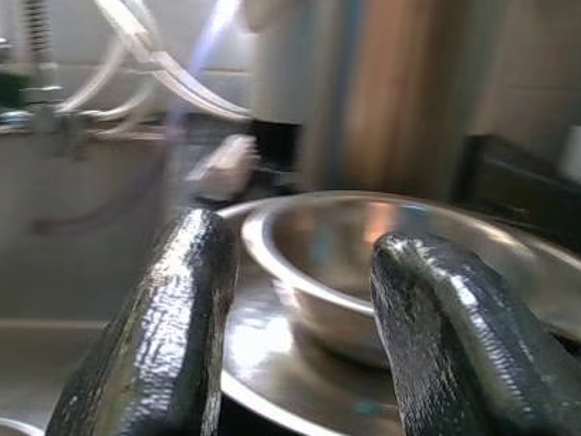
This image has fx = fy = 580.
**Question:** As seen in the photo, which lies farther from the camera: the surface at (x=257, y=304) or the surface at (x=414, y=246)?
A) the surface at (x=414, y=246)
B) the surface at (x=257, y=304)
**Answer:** B

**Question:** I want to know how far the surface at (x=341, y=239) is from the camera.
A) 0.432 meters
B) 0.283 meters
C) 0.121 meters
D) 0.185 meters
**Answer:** B

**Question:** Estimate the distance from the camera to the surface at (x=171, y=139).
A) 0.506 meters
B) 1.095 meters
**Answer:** A

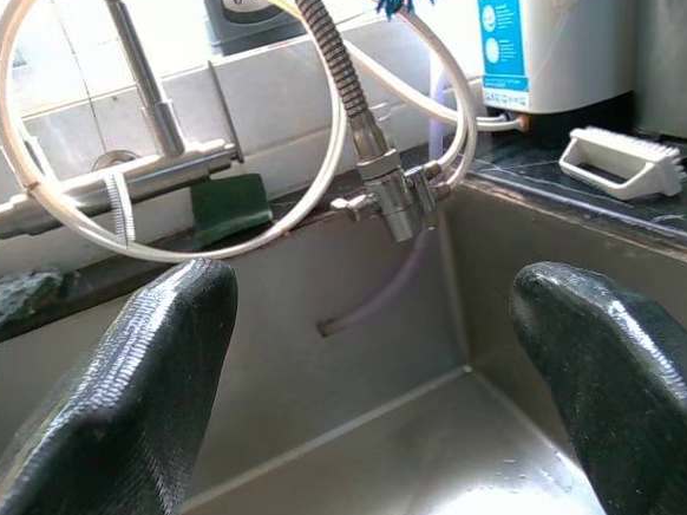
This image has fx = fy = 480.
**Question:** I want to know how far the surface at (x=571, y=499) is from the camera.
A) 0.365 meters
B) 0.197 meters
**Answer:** A

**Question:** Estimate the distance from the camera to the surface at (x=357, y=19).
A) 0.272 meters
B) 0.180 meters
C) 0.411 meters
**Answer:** C

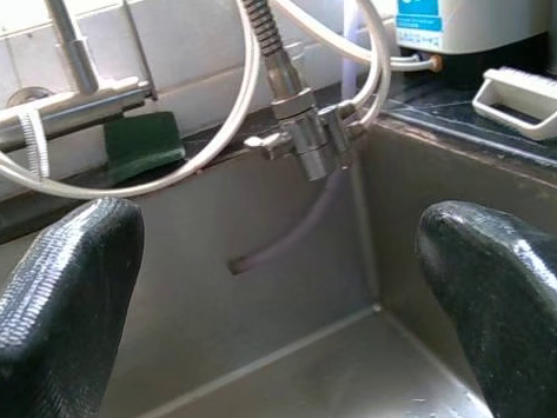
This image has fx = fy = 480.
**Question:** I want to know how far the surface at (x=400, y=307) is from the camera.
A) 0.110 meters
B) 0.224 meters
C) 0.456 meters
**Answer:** C

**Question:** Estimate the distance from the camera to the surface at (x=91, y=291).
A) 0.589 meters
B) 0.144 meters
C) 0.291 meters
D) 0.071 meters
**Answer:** D

